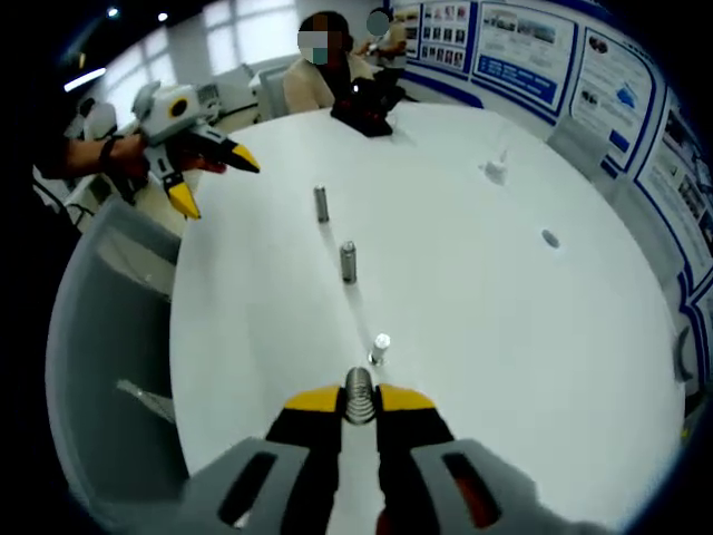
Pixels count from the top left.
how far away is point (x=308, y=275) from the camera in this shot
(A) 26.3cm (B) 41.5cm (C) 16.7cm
(A)
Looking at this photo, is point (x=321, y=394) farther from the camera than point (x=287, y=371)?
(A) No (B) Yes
(A)
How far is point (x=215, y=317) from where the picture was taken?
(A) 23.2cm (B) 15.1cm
(A)
